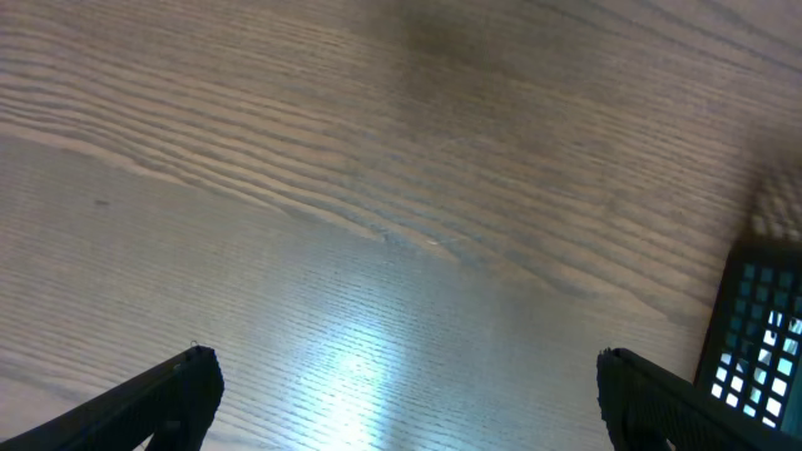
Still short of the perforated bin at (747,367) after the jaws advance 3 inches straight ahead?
Yes
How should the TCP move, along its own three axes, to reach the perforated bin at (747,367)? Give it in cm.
Right: 23.5 centimeters, down: 13.5 centimeters, forward: 13.4 centimeters
